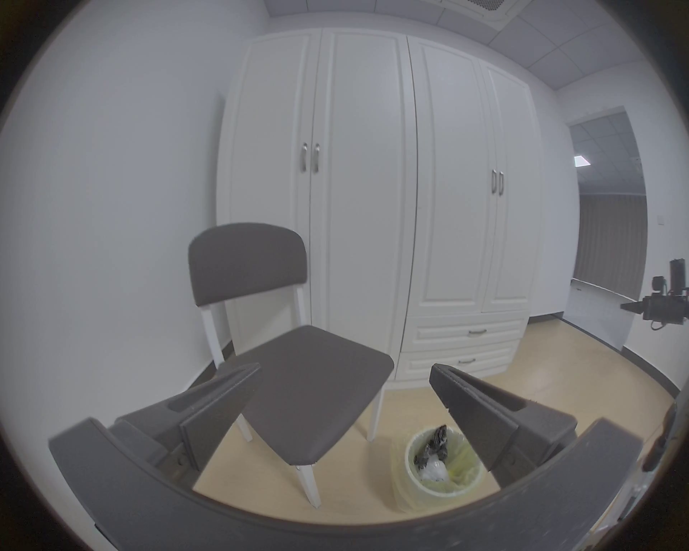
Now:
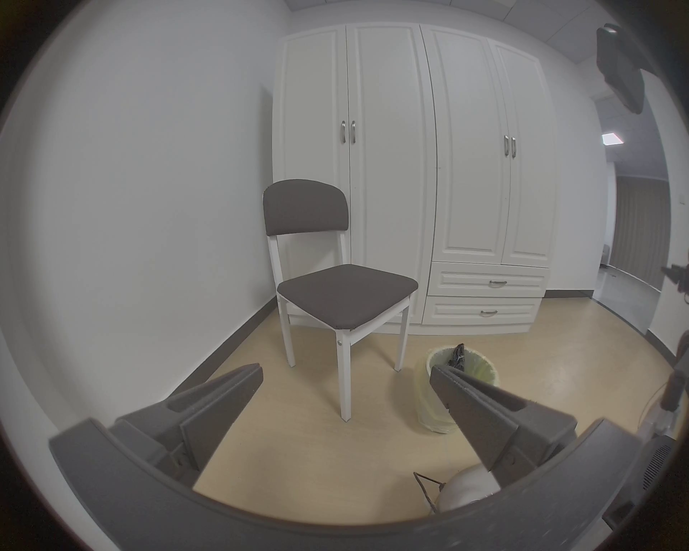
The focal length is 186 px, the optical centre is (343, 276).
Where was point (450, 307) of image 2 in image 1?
[426, 361]
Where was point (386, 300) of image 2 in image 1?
[356, 406]
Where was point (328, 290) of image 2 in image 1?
[279, 386]
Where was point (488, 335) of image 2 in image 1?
hidden
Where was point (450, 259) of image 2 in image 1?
[428, 313]
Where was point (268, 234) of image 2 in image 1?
[198, 303]
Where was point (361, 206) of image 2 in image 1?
[324, 254]
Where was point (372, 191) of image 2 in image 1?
[338, 235]
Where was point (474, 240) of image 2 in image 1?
[454, 290]
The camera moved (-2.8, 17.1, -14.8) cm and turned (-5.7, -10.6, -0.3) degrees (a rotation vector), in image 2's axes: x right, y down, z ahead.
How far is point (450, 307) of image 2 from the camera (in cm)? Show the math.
Same point in image 1: (426, 361)
Lens distortion: too large to triangulate
Depth ~ 92.1 cm
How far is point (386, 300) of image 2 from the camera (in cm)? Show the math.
Same point in image 1: (356, 406)
Lens distortion: too large to triangulate
Depth ~ 50.1 cm
